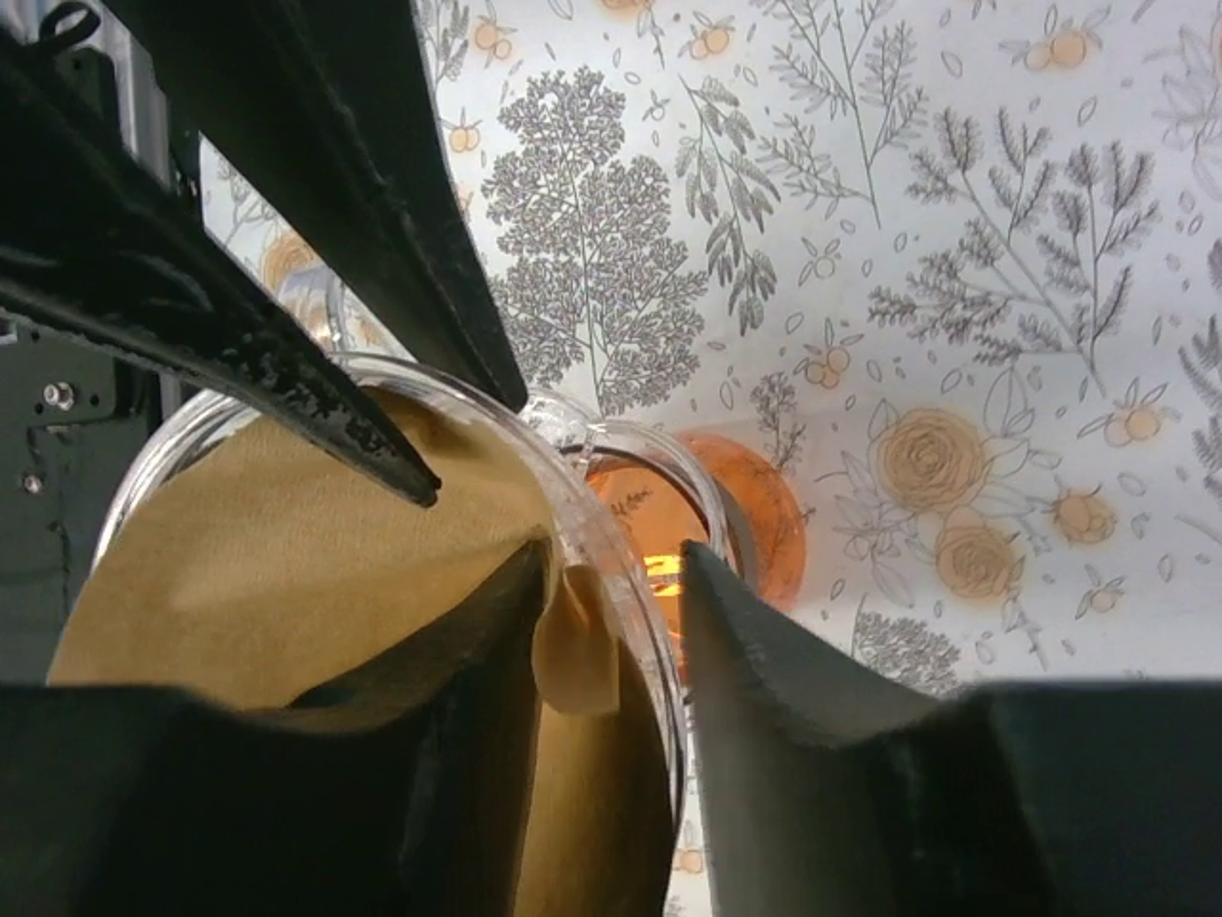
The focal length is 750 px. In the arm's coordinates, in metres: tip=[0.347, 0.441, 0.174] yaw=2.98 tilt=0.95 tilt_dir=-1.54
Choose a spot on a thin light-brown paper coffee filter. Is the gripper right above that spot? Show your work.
Thin light-brown paper coffee filter: pixel (270, 572)
Going straight down, the gripper lands at: (719, 535)
Offset right in the picture: about -0.043 m
Offset up in the picture: about 0.001 m
Picture right, in the arm's axes = (cos(yaw), sin(yaw)) = (cos(2.98), sin(2.98)) = (-0.987, 0.161)
Picture up, in the arm's axes = (-sin(yaw), cos(yaw)) = (-0.161, -0.987)
Move = offset right * picture right + offset up * picture up = -0.043 * (-0.987, 0.161) + 0.001 * (-0.161, -0.987) = (0.042, -0.008) m
Goal = tip + move = (0.347, 0.441) + (0.042, -0.008) = (0.389, 0.433) m
Distance to move = sqrt(0.042^2 + (-0.008)^2) = 0.043 m
Lined up (within 0.02 m)? 0.043 >= 0.02, so no
